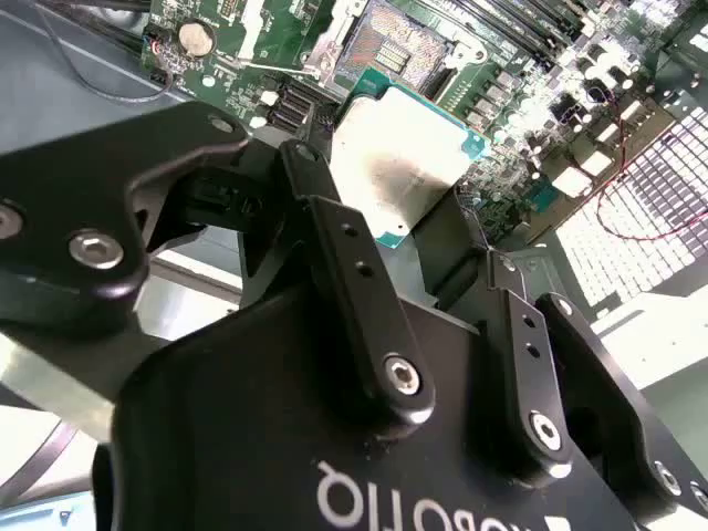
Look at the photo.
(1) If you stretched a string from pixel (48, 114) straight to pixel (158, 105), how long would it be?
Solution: 0.069 metres
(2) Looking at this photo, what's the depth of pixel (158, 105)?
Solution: 0.282 metres
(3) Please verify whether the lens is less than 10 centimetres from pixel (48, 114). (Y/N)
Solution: N
